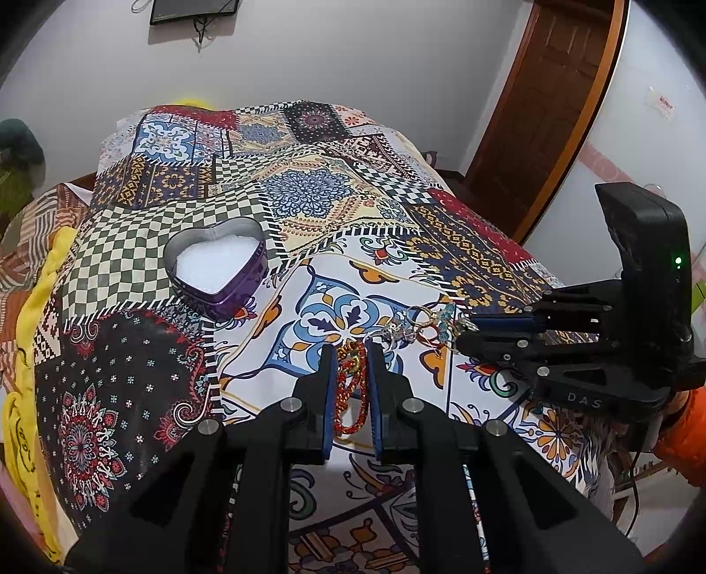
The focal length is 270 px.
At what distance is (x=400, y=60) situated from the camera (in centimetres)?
116.6

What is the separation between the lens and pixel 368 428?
126 millimetres

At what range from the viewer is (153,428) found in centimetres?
12.3

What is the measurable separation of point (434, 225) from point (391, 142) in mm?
427

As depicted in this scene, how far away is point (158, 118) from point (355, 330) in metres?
0.600

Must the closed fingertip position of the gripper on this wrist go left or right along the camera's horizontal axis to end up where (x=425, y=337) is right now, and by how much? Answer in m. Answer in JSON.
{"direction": "right", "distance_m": 0.051}

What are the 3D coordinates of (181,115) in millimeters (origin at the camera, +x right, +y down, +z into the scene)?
(-407, -399, 448)

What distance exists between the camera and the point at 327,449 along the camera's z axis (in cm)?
6.9

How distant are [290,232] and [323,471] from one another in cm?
24.2

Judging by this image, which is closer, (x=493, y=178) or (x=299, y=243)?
(x=299, y=243)

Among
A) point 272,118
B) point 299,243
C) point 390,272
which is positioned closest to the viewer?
point 390,272

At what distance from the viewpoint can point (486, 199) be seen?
1.889 metres

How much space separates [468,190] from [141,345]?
2.335 m

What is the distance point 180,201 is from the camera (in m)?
0.322

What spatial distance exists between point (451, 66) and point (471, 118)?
0.518 m

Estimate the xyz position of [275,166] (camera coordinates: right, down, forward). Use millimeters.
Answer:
(-125, -187, 389)

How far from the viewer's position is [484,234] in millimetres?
353

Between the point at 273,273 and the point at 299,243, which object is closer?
the point at 273,273

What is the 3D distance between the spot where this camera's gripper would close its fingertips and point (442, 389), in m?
0.063

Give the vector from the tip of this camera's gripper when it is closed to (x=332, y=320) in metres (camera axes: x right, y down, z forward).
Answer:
(-0.015, -0.010, 0.056)

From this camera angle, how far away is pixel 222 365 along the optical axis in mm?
166

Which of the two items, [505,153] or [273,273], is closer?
[273,273]

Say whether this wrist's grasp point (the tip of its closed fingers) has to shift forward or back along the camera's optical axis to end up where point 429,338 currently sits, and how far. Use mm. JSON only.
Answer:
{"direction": "forward", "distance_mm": 54}

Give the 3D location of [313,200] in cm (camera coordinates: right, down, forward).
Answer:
(-5.1, -10.8, 33.5)

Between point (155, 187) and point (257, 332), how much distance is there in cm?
34.1

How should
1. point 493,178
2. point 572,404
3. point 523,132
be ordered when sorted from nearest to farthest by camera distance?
point 572,404 < point 523,132 < point 493,178

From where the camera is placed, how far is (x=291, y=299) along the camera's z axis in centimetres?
20.6
